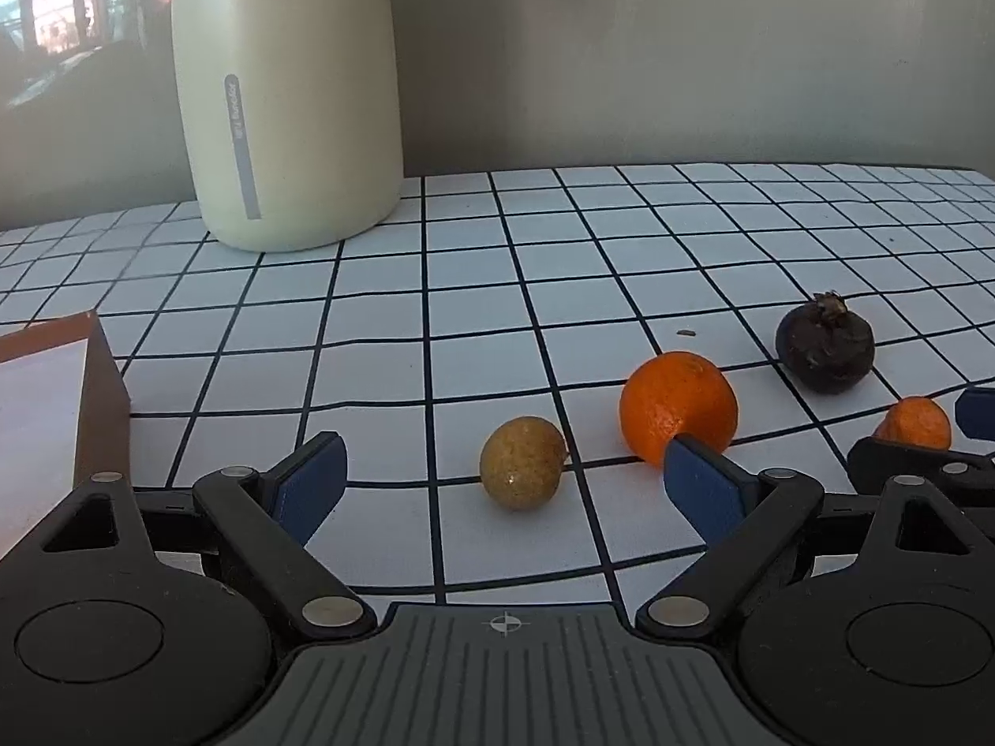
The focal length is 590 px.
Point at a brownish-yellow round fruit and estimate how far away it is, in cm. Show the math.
Location: (521, 457)
Endpoints: (509, 509), (534, 416)
Size in the image = √((534 - 509)² + (509 - 416)²) = 96 px
Actual size ≈ 2.9 cm
Distance from the camera = focal length × actual size / size in the image = 590 × 2.9 / 96 = 17.8 cm
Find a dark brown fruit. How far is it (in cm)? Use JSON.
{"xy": [824, 344], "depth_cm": 20.9}
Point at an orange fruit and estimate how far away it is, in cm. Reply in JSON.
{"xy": [679, 393], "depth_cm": 17.5}
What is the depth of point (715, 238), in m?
0.334
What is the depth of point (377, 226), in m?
0.351
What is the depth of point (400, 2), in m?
0.390
